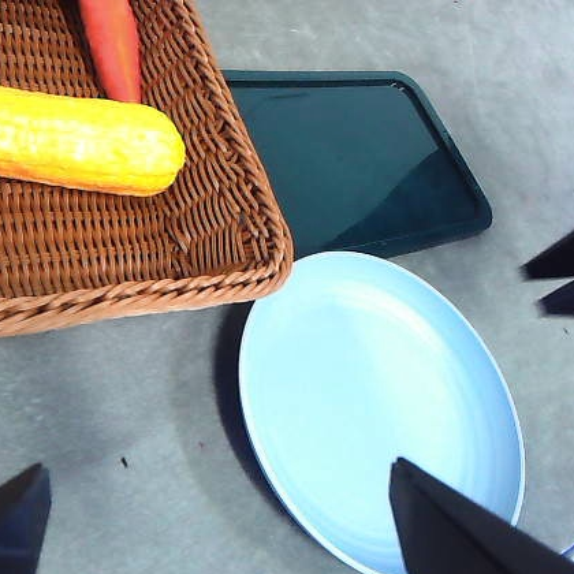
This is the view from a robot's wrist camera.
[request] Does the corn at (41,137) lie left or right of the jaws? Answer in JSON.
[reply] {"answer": "left"}
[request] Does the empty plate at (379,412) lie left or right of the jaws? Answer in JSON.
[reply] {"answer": "right"}
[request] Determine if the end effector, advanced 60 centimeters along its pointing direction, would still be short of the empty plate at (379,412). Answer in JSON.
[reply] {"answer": false}
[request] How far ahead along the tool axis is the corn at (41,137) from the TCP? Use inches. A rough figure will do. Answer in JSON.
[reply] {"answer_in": 8}
